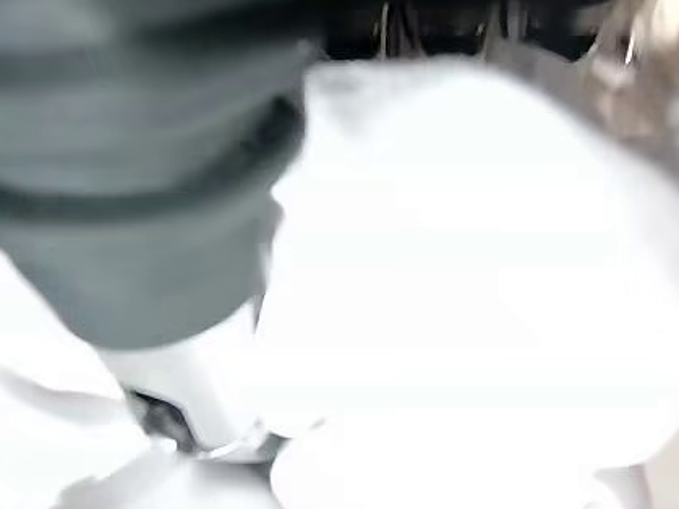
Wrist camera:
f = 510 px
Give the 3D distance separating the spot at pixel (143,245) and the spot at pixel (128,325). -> approximately 2.0 centimeters
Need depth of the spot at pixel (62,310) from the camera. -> approximately 8.8 centimeters
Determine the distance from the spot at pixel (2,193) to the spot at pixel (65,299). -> approximately 2.1 centimeters
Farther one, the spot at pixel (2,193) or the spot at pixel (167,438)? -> the spot at pixel (167,438)
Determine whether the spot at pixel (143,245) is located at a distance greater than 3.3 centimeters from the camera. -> yes
